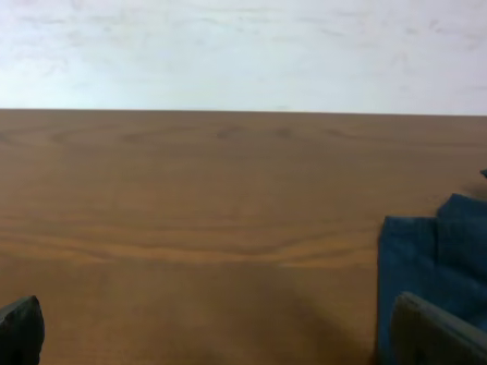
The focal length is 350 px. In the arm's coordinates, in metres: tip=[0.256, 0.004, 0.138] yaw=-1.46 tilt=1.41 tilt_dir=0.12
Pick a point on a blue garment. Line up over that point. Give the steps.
Blue garment: pixel (476, 257)
Where the gripper would land: below the image
Gap right in the image ≈ 0.211 m
Gap up in the image ≈ 0.152 m
Image right, in the arm's axes = (cos(yaw), sin(yaw)) = (cos(-1.46), sin(-1.46)) = (0.111, -0.994)
Image up, in the arm's axes = (-sin(yaw), cos(yaw)) = (0.994, 0.111)
Move = gap right × image right + gap up × image up = 0.211 × (0.111, -0.994) + 0.152 × (0.994, 0.111) = (0.175, -0.193) m
Goal = tip + move = (0.256, 0.004) + (0.175, -0.193) = (0.431, -0.189) m
Distance to move = √(0.175² + (-0.193)²) = 0.261 m
Lined up before the move (within 0.02 m)? 0.261 ≥ 0.02, so no
